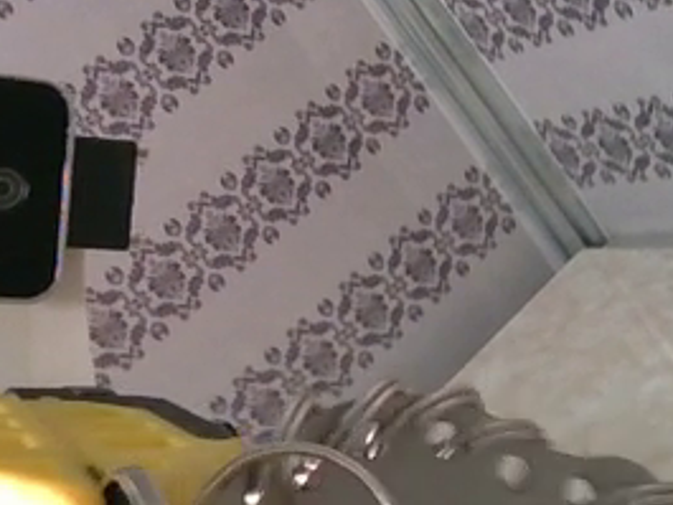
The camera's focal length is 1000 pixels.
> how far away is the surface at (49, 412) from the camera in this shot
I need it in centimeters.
The distance from the camera to the surface at (49, 412) is 14.6 cm.
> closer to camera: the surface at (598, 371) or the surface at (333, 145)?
In the comparison between the surface at (598, 371) and the surface at (333, 145), the closer to the camera is the surface at (598, 371).
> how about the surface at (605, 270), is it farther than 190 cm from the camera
No
